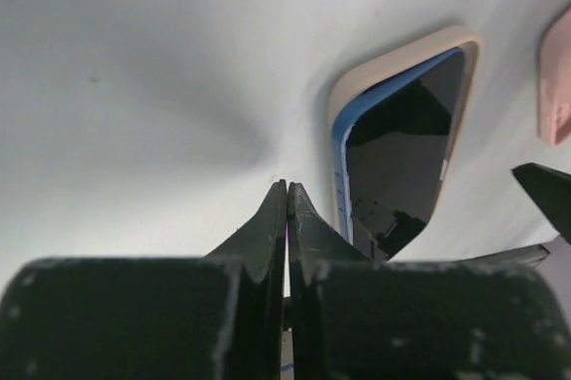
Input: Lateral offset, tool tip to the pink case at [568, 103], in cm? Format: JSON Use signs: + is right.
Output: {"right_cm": 21.2}
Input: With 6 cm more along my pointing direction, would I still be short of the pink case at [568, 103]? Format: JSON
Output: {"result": true}
